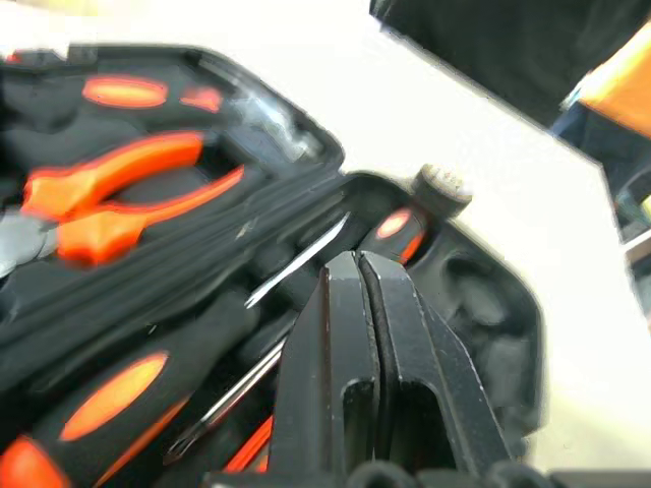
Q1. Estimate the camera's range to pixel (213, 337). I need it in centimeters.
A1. It's roughly 12.9 centimeters from the lens.

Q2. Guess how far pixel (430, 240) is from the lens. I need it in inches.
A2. Approximately 8.8 inches.

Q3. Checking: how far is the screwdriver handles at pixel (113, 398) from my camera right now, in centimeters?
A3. I'd say 10.3 centimeters.

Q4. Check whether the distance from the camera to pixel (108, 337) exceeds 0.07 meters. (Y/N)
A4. Y

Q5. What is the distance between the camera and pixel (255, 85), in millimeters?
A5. 251 millimeters, roughly.

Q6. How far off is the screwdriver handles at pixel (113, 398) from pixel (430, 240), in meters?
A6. They're about 0.171 meters apart.

